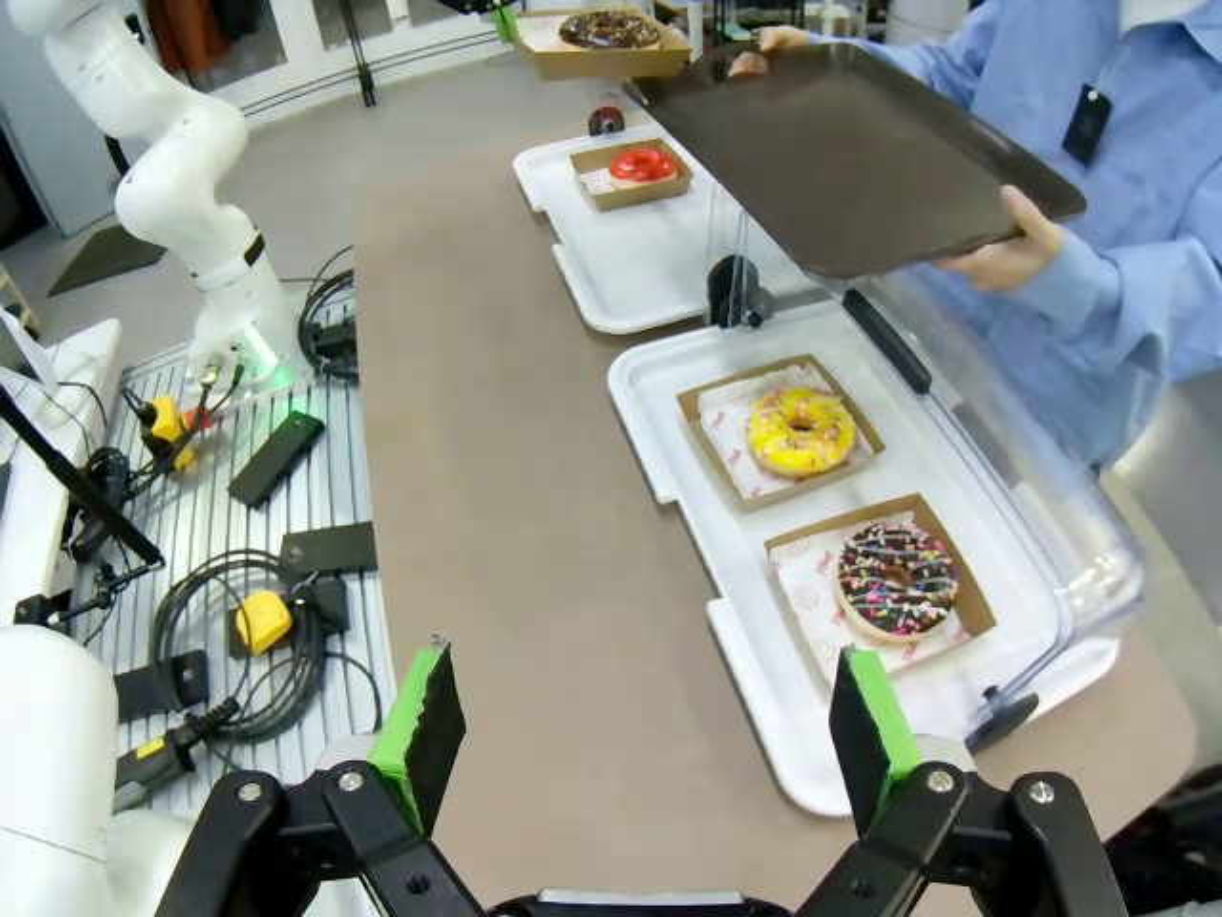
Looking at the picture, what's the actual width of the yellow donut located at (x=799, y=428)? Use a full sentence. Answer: The width across the yellow donut located at (x=799, y=428) works out to 94 millimeters.
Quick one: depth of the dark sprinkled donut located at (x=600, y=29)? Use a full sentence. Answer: The depth at the dark sprinkled donut located at (x=600, y=29) is 560 millimeters.
